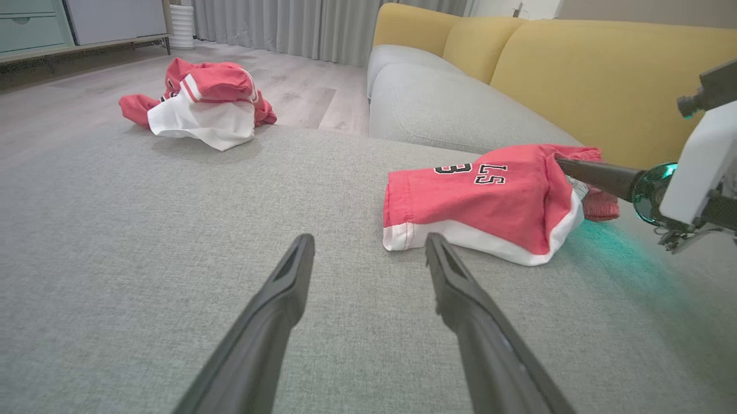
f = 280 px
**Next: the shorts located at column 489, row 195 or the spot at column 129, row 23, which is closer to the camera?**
shorts located at column 489, row 195

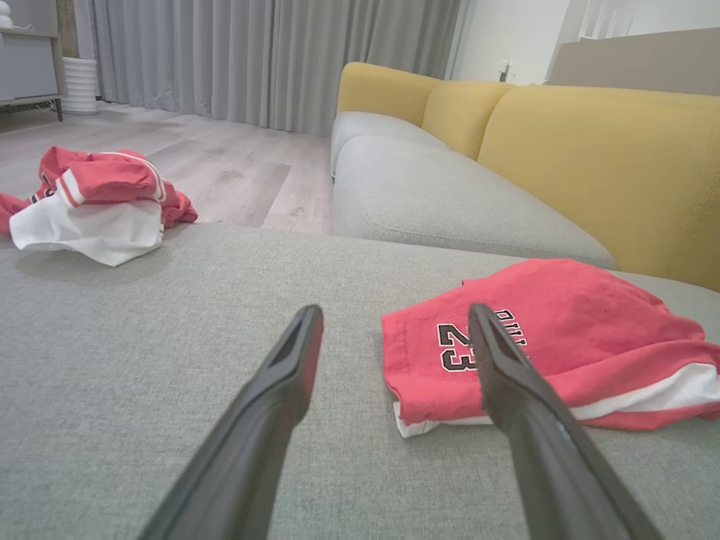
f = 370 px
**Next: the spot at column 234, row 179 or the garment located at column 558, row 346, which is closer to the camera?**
garment located at column 558, row 346

